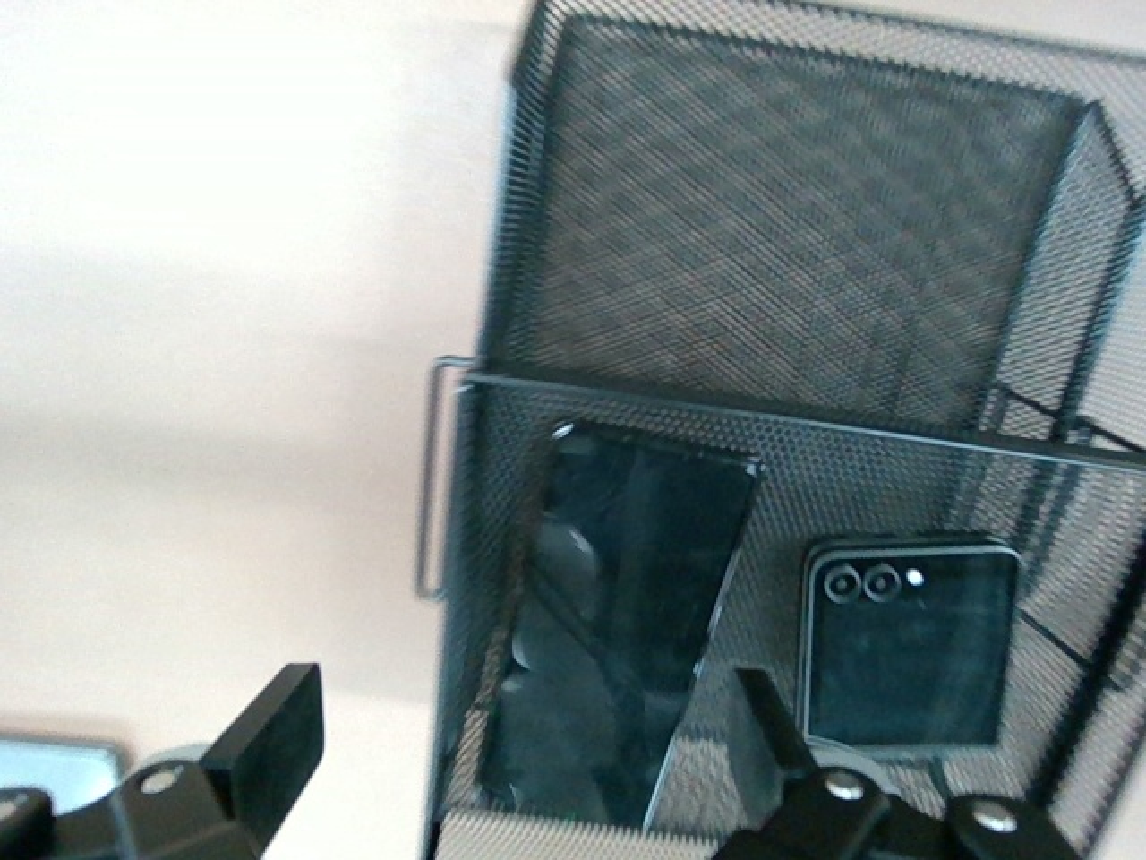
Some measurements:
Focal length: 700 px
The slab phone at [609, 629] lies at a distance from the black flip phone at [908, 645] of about 106 millimeters.
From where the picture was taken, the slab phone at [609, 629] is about 253 millimeters away.
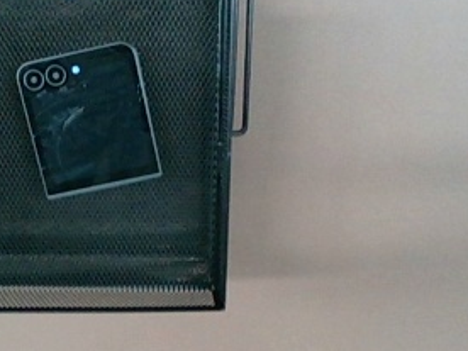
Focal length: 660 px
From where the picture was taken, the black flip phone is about 389 millimeters away.
